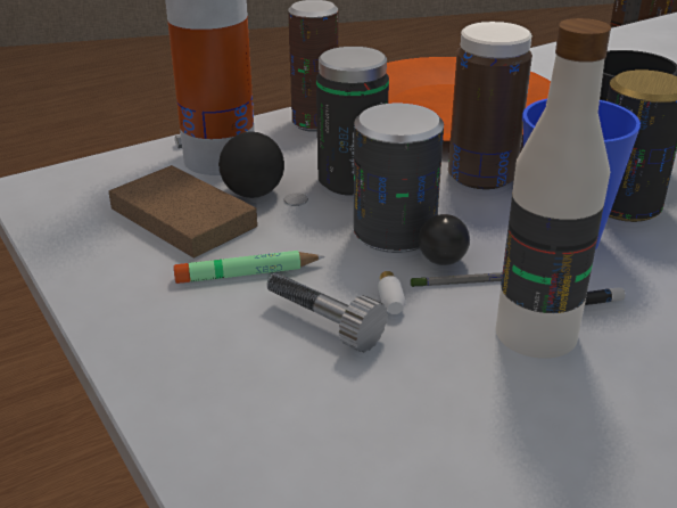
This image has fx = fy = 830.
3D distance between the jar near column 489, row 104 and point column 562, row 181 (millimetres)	254
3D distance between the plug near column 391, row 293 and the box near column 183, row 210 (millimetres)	219
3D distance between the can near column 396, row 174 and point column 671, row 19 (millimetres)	803
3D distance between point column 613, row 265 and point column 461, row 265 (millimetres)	127
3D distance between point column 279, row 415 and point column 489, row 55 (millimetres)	383
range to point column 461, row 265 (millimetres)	702
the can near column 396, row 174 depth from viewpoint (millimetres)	675
